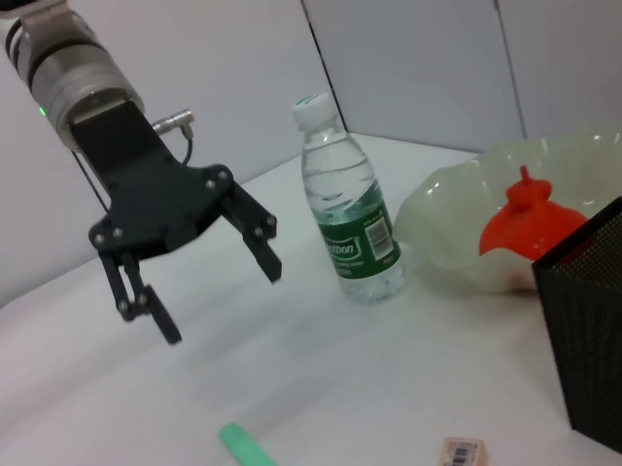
The bottle seen at x=349, y=204 from the point at x=577, y=166, distance (m)? A rough figure will do.
=> 0.22 m.
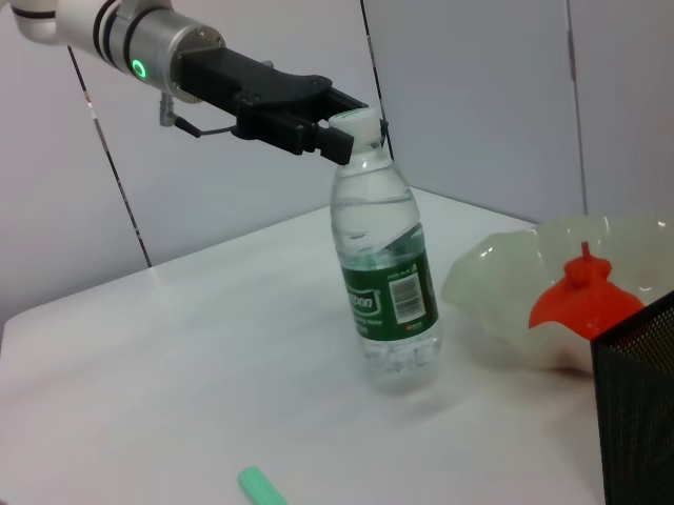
The bottle seen at x=385, y=284 from the point at x=350, y=360, distance (m)? A rough figure will do.
=> 0.13 m.
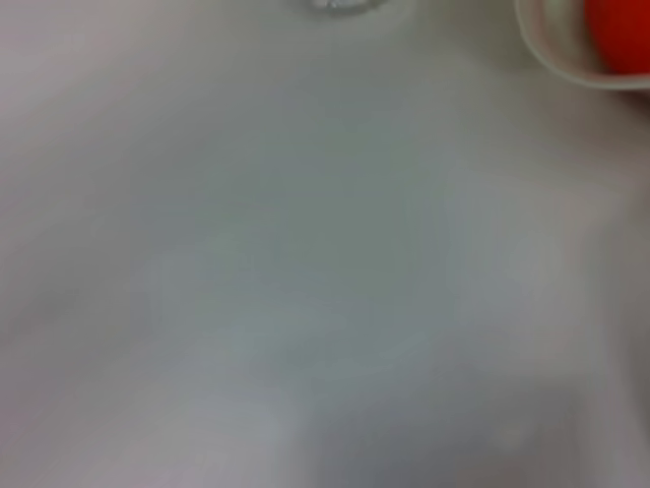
The orange seen at x=622, y=29 from the point at x=535, y=40, distance (m)? A rough figure will do.
=> 0.04 m.
